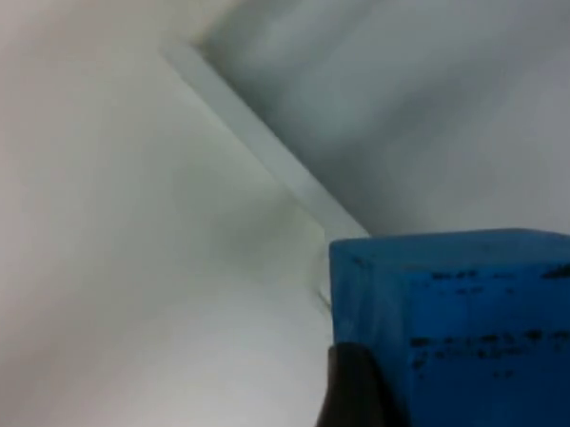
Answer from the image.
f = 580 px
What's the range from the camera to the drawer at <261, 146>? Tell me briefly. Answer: Depth: 32.0 centimetres.
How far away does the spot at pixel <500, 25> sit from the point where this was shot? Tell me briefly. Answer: It's roughly 33.6 centimetres from the lens.
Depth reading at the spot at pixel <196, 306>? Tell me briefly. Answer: It's 30.6 centimetres away.
